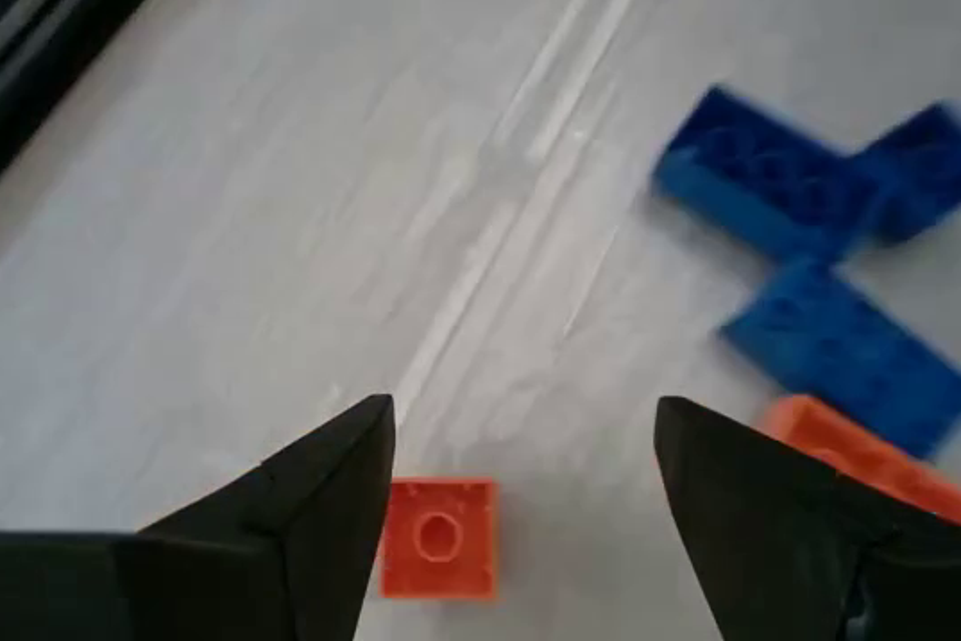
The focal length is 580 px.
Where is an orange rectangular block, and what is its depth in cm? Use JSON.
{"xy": [804, 423], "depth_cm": 16.2}
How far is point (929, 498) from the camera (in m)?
0.154
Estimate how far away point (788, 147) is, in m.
0.183
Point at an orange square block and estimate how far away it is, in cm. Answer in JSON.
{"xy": [439, 536], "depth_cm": 16.0}
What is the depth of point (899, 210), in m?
0.180
